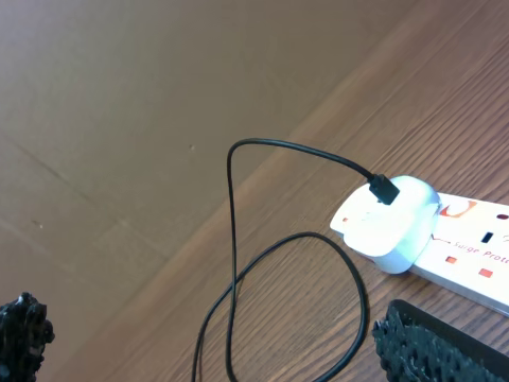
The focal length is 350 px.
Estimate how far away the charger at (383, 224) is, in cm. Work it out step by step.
True size: about 6.9 cm
Endpoints: (362, 255), (417, 178)
Apparent size = sqrt((417 - 362)^2 + (255 - 178)^2) = 95 px
Distance = focal length * true size / apparent size = 350 * 6.9 / 95 = 25.4 cm
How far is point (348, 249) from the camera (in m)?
0.340
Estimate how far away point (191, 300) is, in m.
0.503
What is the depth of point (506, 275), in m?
0.199
